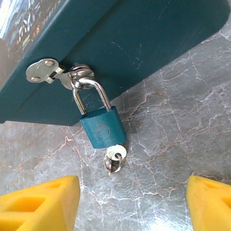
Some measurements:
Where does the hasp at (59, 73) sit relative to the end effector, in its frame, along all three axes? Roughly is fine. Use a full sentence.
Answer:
My fingers reach the hasp at (59, 73) once I move 4 centimeters to the left, 5 centimeters up and 3 centimeters forward.
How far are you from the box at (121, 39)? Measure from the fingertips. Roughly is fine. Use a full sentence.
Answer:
From the fingertips, the distance to the box at (121, 39) comes to 7 centimeters.
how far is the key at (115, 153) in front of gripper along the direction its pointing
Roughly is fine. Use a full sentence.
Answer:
Moving straight along its axis, the tool tip reaches the level of the key at (115, 153) after 5 centimeters.
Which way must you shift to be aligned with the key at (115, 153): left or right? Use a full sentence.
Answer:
Relative to the end effector, the key at (115, 153) falls on the left.
